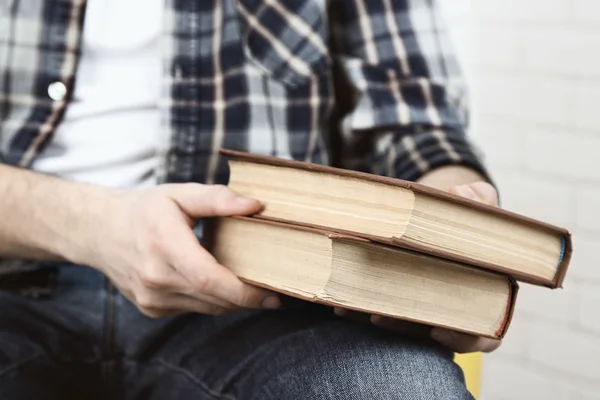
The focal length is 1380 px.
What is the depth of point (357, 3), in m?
1.167
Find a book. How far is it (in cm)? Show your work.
Position in the image: (404, 216)
Endpoints: (230, 171), (569, 258)
Apparent size = √((569 − 230)² + (258 − 171)²) = 350 px
Actual size ≈ 21.5 cm
Distance from the camera = focal length × actual size ÷ apparent size = 1380 × 21.5 ÷ 350 = 84.8 cm
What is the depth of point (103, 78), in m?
1.057
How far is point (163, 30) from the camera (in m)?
1.070
